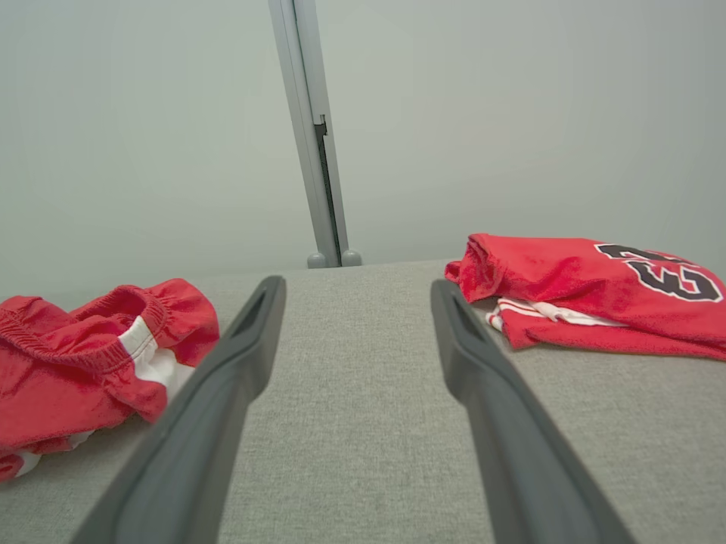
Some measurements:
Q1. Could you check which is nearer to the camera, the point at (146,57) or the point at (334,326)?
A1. point at (334,326)

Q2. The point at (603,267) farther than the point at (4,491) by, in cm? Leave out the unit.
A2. 7.5

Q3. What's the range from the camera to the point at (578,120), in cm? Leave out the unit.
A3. 58.1

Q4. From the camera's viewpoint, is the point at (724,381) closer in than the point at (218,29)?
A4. Yes

